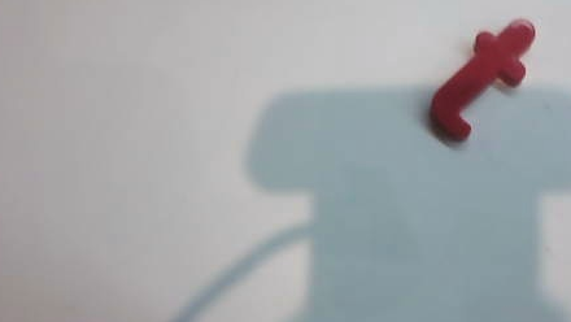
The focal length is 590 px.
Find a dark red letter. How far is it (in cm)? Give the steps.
Position in the image: (480, 79)
Endpoints: (441, 138), (526, 21)
Apparent size = sqrt((526 - 441)^2 + (138 - 21)^2) = 145 px
True size: about 3.4 cm
Distance from the camera = focal length * true size / apparent size = 590 * 3.4 / 145 = 13.8 cm
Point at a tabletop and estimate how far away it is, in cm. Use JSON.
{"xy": [96, 44], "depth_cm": 15.3}
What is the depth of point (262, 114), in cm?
14.7
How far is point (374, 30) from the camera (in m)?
0.15
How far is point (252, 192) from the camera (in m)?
0.14
